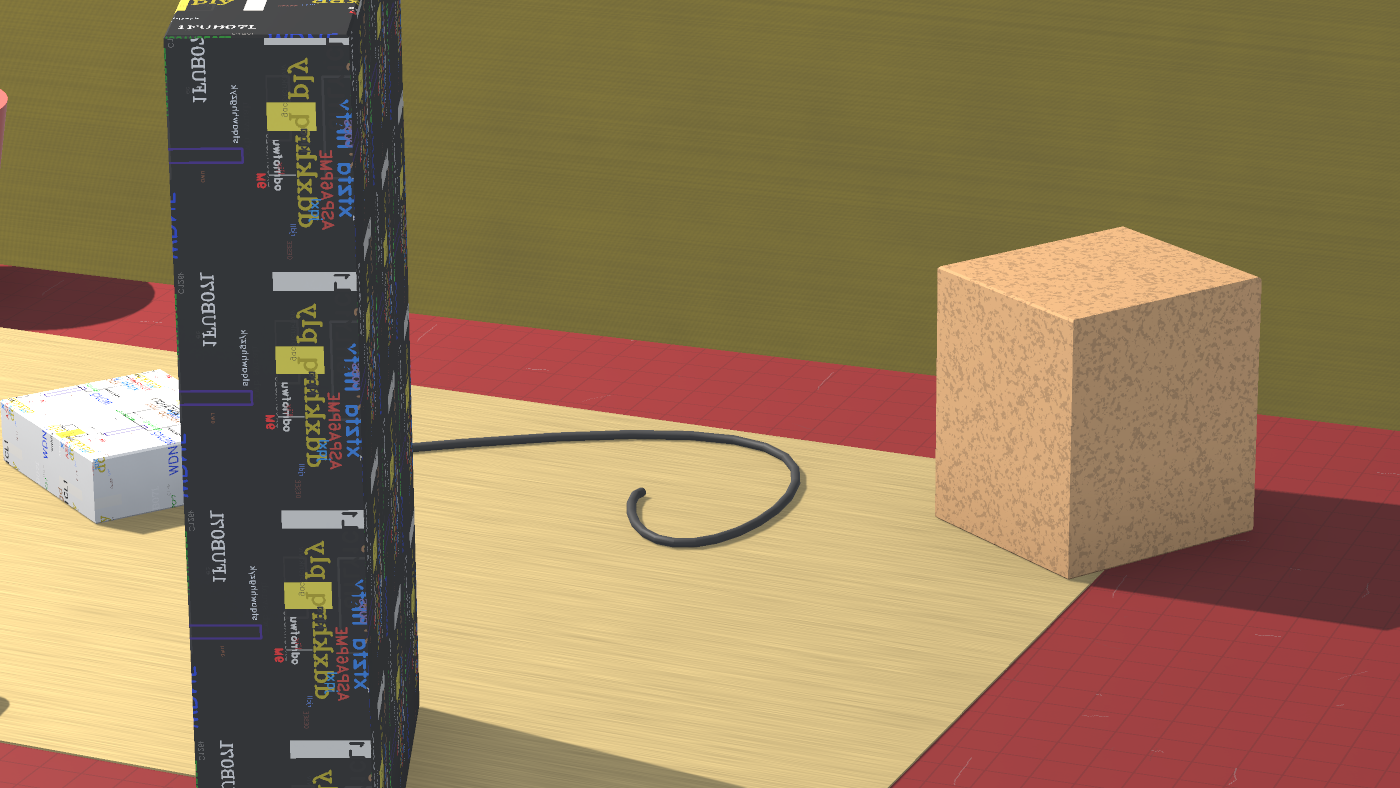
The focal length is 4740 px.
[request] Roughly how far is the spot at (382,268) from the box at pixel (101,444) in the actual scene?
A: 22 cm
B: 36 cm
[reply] B
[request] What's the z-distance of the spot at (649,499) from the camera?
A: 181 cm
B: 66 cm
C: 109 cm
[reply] A
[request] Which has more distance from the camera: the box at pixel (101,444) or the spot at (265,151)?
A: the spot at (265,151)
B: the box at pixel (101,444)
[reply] B
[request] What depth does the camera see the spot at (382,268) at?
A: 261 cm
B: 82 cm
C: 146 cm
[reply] C
